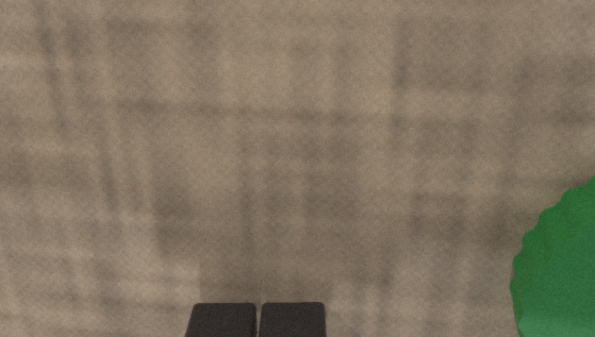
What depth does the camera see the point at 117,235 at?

Approx. 5.4 inches.

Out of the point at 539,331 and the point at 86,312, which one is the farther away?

The point at 86,312.

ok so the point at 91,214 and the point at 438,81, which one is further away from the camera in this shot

The point at 91,214.

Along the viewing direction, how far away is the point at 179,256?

Approx. 5.4 inches.

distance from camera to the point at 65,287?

Approx. 5.8 inches.

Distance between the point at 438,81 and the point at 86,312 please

Approx. 3.9 inches.

